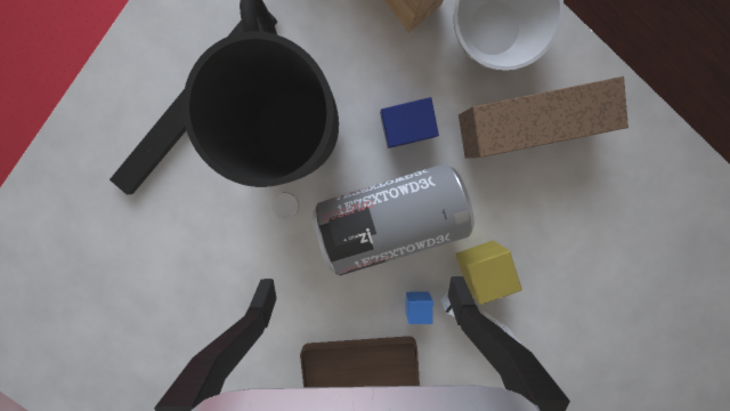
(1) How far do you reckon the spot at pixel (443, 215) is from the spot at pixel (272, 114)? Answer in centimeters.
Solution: 17.9
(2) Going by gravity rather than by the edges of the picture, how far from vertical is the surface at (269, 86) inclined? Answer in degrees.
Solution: 8
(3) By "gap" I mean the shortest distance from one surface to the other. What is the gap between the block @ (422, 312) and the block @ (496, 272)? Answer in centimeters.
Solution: 3.7
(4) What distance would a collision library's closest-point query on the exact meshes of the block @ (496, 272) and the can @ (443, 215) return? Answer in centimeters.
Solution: 2.4
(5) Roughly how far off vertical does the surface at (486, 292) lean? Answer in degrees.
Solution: 90
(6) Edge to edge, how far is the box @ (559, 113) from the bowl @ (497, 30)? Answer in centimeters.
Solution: 2.3
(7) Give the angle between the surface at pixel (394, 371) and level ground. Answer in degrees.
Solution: 0
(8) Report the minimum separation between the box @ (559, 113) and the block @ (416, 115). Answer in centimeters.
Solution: 2.6
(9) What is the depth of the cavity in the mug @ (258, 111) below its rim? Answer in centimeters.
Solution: 10.0
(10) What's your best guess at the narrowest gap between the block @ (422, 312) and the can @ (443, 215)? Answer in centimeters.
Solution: 4.9
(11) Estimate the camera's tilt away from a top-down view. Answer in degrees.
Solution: 7
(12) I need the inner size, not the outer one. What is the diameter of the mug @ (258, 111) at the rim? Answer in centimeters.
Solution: 8.4
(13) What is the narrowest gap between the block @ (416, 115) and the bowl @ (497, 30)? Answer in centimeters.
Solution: 4.2
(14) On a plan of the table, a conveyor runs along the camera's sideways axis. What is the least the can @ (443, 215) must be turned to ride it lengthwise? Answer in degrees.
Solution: 17
